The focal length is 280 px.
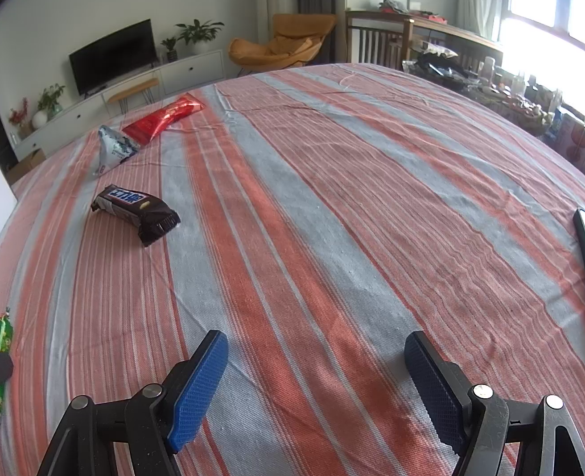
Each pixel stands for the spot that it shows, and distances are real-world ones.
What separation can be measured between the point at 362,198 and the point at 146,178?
19.7cm

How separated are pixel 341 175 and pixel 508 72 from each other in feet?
2.988

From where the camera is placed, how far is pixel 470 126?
0.944 feet

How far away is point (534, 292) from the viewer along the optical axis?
0.117 meters

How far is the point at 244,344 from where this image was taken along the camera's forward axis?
117 millimetres

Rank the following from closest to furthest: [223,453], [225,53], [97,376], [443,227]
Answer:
[223,453] → [97,376] → [443,227] → [225,53]

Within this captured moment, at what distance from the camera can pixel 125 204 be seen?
17.5cm

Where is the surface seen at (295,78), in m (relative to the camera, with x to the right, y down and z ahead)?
(0.001, -0.297, 0.451)

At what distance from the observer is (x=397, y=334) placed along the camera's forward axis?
0.114m

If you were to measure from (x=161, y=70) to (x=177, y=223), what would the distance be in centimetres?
262.7

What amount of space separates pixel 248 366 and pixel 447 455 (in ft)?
0.311

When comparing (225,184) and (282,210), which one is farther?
(225,184)

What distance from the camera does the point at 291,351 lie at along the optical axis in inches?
4.46

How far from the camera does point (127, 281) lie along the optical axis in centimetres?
14.8

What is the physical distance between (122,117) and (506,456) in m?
0.648

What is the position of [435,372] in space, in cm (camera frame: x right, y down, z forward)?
(4.7, 4.4, 7.4)

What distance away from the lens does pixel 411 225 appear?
0.162m

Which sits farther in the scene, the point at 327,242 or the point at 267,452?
the point at 327,242

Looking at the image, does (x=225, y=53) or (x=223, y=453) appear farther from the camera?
(x=225, y=53)

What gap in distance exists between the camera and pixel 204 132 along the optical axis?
0.288 meters

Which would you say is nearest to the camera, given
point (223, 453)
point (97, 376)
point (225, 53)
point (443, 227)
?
point (223, 453)

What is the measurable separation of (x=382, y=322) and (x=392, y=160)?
15.3cm

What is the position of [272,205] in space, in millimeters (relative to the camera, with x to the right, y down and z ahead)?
(-13, -22, 185)
